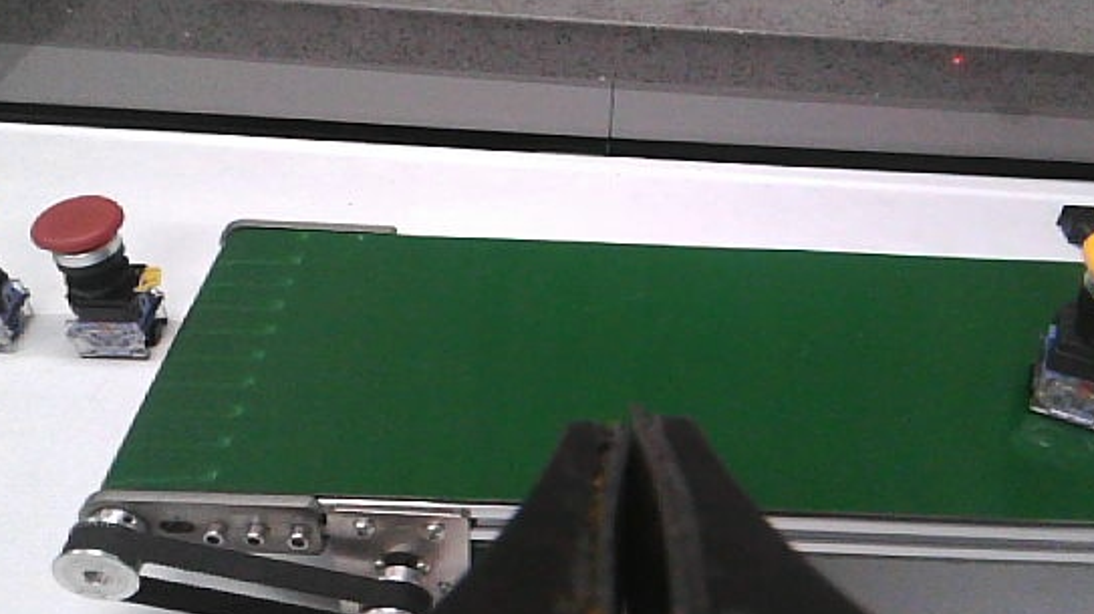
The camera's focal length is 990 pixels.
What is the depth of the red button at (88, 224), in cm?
41.4
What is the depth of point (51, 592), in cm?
38.5
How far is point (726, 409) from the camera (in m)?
0.386
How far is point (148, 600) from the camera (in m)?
0.340
